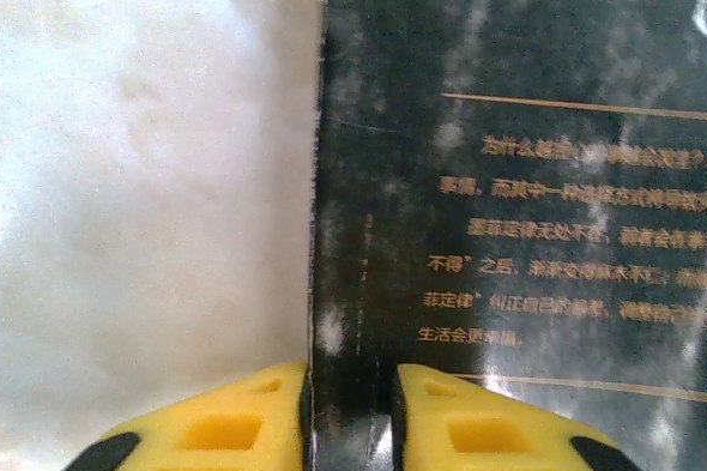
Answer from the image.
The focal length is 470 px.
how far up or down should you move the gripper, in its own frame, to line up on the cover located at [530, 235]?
2.6 centimeters up
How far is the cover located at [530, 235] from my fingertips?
4.7 centimeters
